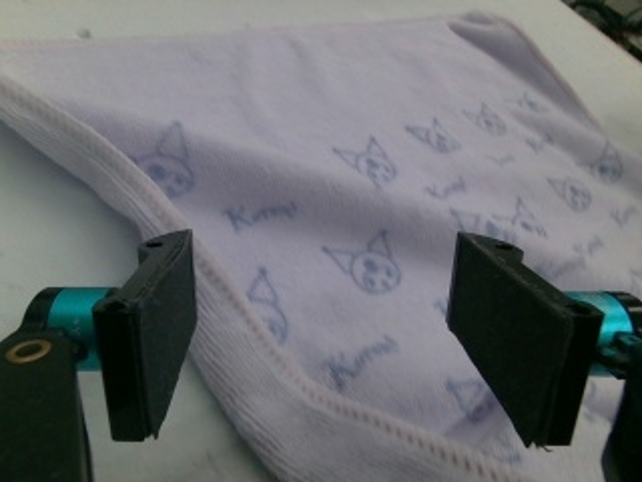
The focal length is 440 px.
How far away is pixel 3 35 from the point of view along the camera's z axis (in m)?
0.158

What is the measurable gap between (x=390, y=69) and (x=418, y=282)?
0.141 metres

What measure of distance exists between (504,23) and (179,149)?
0.282 metres

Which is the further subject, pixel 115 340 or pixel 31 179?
pixel 31 179

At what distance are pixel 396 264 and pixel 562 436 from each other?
0.335ft

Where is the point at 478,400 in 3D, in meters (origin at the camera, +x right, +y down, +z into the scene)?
(0.049, 0.050, 0.140)

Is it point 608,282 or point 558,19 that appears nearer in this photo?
point 608,282

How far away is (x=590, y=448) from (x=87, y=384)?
15.3 centimetres

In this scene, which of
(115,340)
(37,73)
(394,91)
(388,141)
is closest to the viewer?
(115,340)

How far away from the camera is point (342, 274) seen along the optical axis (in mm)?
156

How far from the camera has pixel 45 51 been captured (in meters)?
0.160

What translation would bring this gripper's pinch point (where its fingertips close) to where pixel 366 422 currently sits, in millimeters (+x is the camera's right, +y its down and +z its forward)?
(11, 34, -13)

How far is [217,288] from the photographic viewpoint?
109 mm

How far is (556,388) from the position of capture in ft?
0.231

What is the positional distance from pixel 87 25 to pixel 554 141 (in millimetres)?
270

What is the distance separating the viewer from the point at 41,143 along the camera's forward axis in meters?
0.119

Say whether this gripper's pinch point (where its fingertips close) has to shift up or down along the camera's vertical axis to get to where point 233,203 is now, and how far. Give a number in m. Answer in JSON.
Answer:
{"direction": "up", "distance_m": 0.020}

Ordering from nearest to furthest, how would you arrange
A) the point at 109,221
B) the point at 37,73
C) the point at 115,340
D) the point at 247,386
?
1. the point at 115,340
2. the point at 247,386
3. the point at 109,221
4. the point at 37,73

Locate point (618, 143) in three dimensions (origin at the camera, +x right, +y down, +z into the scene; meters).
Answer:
(0.207, -0.068, 0.322)

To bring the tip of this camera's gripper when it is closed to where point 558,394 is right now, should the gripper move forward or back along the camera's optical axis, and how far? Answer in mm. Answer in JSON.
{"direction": "back", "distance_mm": 43}

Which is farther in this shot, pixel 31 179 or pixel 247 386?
pixel 31 179

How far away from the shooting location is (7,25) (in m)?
0.161

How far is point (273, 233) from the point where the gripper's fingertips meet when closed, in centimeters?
4.4

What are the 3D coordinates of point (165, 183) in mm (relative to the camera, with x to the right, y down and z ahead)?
(-51, -19, 140)

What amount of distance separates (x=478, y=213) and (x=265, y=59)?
0.415 feet

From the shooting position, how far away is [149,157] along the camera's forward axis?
0.459ft

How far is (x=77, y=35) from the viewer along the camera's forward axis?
0.571 ft
